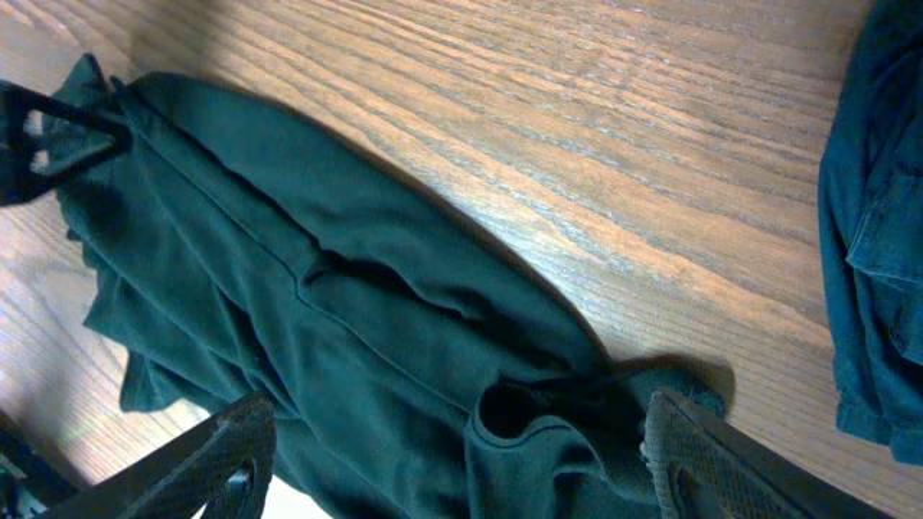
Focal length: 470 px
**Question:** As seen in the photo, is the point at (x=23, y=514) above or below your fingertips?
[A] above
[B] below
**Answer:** [B] below

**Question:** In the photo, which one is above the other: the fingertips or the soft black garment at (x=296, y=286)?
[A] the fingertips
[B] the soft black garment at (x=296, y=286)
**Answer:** [B] the soft black garment at (x=296, y=286)

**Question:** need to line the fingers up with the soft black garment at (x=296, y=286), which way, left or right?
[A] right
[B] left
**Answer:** [B] left

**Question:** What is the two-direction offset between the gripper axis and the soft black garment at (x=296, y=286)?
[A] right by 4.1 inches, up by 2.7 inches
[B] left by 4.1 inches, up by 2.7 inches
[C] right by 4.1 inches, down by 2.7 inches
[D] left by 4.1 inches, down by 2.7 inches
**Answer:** [D] left by 4.1 inches, down by 2.7 inches

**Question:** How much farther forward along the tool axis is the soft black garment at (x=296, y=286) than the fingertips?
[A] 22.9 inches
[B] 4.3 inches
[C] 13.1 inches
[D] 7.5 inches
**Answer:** [D] 7.5 inches

